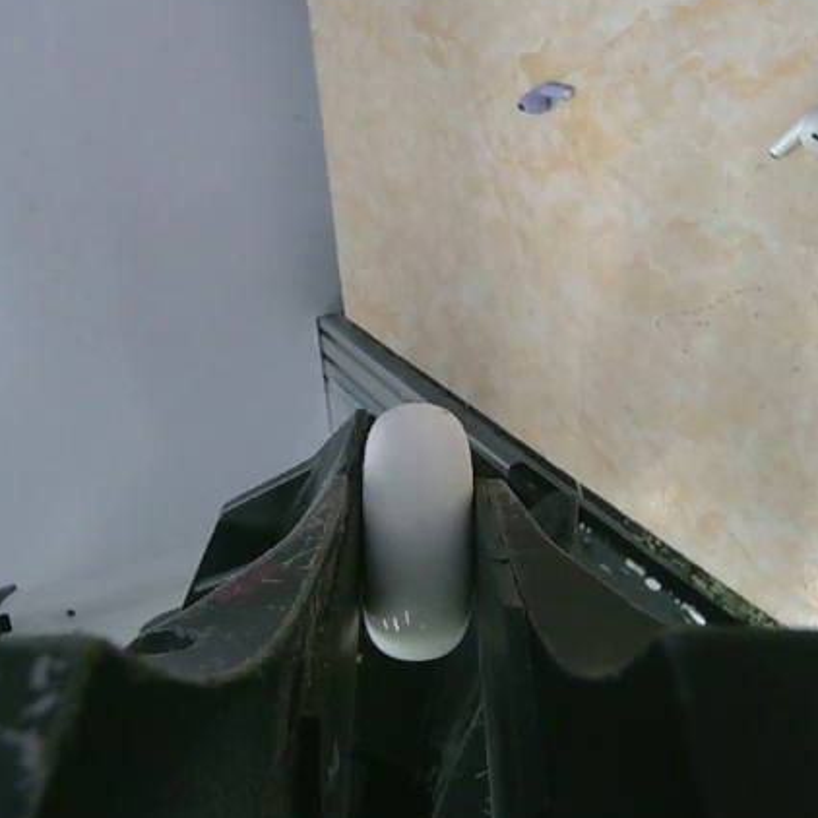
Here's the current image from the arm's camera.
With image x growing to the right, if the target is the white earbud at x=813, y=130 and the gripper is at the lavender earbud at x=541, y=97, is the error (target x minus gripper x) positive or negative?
Positive
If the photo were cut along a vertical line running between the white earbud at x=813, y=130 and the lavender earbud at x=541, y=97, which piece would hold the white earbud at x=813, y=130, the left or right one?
Right
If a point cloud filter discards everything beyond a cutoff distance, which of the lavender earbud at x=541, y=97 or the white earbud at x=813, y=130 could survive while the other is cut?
The white earbud
